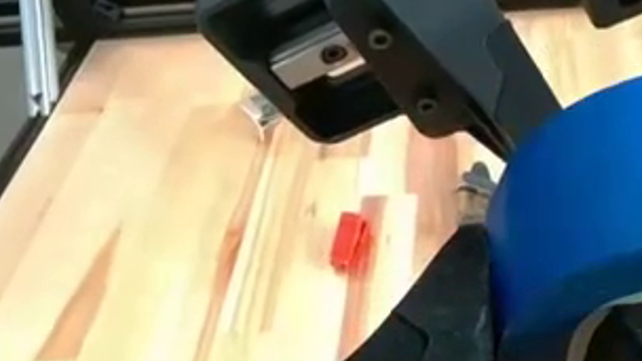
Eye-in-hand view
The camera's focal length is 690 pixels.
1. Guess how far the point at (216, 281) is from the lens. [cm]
53.1cm
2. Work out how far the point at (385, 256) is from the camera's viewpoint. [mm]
505mm
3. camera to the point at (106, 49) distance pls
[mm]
767mm
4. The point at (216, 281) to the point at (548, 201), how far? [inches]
18.4in
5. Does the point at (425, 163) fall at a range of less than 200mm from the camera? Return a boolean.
False
